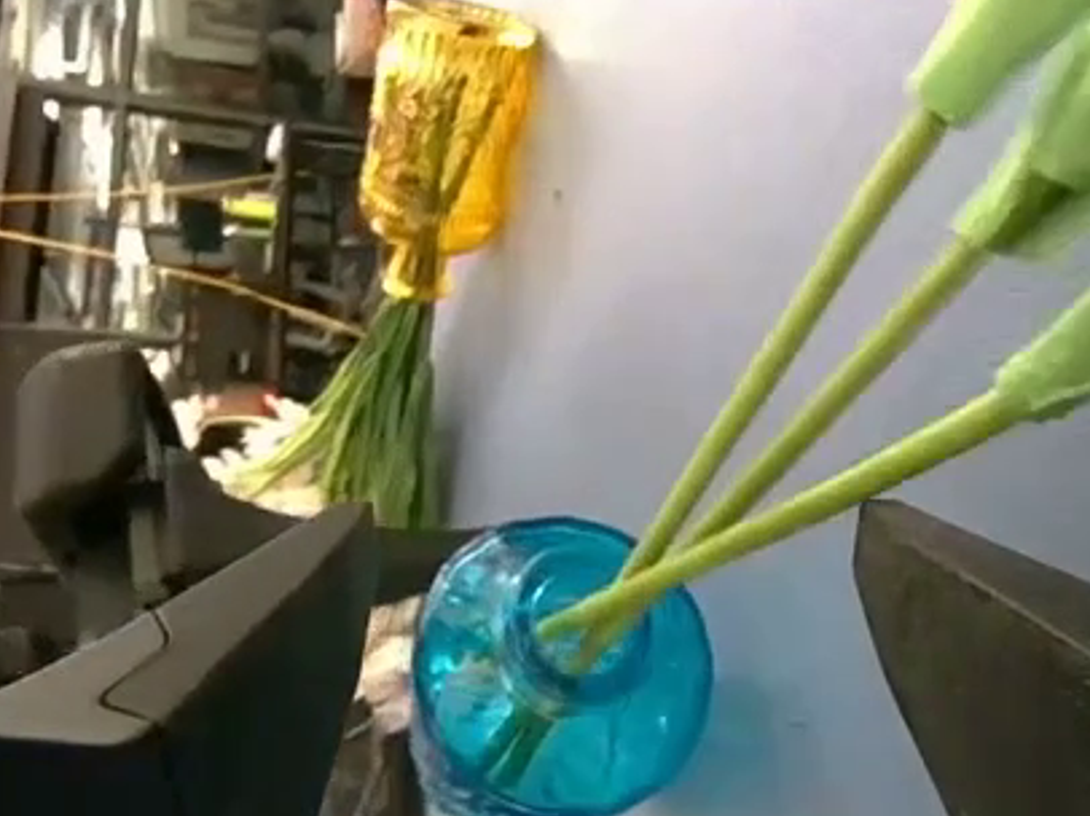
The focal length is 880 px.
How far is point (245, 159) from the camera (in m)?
4.710
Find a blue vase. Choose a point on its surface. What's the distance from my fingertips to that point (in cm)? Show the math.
Where the fingertips would meet: at (639, 547), depth ≈ 10.9 cm
Blue vase: at (616, 718), depth ≈ 16.8 cm
Ahead = object depth − fingertip depth = 16.8 − 10.9 = 5.9 cm
Right of the fingertips ≈ 0.1 cm
Down from the fingertips ≈ 4.3 cm
Straight-line distance = √(ahead² + right² + down²) = √(5.9² + 0.1² + 4.3²) = 7.3 cm
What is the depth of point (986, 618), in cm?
8.2
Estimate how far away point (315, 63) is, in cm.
478.3
